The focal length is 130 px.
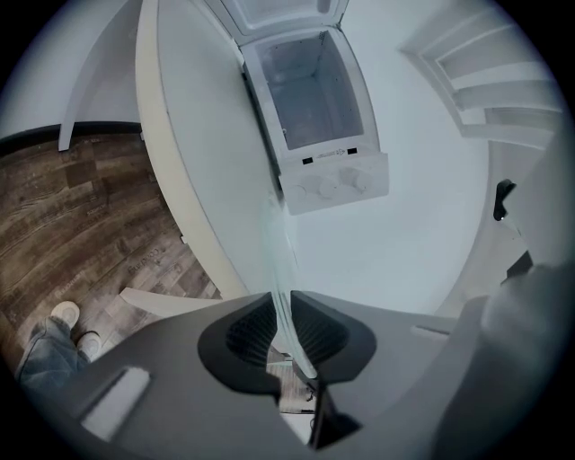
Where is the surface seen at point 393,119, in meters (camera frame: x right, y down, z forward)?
(0.479, -0.479, 0.405)

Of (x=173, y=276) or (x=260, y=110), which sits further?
(x=173, y=276)

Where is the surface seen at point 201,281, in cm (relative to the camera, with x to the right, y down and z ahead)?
(-61.9, 40.5, 86.9)

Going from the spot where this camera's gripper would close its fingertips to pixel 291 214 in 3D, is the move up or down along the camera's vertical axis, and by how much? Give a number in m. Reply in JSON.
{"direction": "up", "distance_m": 0.082}

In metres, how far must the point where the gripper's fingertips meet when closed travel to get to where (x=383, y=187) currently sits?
0.280

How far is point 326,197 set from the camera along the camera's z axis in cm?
27.5

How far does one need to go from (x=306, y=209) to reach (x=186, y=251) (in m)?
0.899

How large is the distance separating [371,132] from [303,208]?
225mm

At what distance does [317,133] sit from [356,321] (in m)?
0.307

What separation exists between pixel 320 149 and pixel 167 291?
0.984m

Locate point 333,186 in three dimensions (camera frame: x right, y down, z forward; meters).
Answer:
(0.098, -0.083, 0.261)

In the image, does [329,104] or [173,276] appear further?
[173,276]

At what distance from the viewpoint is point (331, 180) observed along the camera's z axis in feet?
0.840

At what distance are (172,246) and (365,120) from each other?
1.049 meters

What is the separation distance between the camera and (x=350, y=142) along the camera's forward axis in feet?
0.787

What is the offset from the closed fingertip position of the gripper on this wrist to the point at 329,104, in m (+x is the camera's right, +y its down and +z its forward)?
(0.081, -0.302, 0.102)

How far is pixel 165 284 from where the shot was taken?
59.4cm

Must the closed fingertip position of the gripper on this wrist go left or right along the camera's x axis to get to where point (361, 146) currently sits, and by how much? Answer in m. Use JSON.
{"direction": "right", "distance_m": 0.152}

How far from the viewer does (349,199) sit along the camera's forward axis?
0.272m

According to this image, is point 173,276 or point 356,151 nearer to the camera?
point 356,151

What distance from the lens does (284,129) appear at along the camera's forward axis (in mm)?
248

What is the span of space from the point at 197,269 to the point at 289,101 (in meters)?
1.071

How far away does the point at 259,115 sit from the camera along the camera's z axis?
25.4 centimetres

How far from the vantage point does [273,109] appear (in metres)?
0.229

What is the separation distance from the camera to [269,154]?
29.0 centimetres
